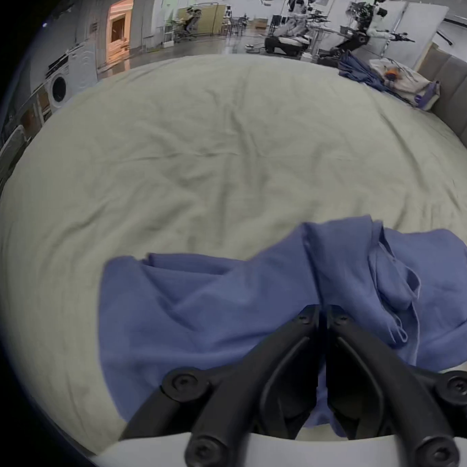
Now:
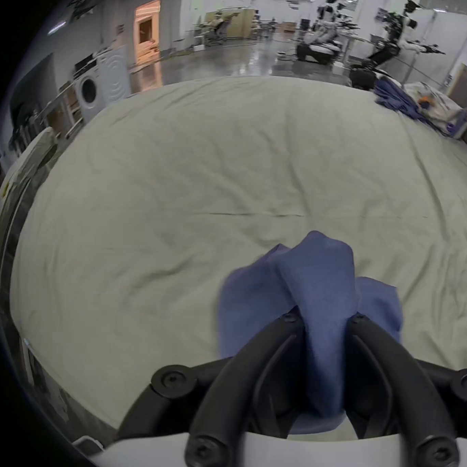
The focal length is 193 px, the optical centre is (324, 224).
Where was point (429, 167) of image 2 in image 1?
[397, 125]
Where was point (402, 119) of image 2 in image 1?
[367, 89]
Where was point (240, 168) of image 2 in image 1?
[178, 119]
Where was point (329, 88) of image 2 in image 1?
[289, 62]
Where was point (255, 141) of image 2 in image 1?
[201, 98]
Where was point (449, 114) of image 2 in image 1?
[417, 86]
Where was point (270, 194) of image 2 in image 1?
[204, 137]
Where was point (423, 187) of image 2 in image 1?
[391, 140]
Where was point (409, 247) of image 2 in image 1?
[379, 192]
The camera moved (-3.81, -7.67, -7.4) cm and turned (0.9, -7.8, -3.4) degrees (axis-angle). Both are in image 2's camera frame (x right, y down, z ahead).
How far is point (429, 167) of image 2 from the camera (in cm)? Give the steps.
Match in image 1: (397, 125)
Lens distortion: too large to triangulate
Depth: about 50.3 cm
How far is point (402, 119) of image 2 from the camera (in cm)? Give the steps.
Match in image 1: (367, 89)
Lens distortion: too large to triangulate
Depth: about 67.6 cm
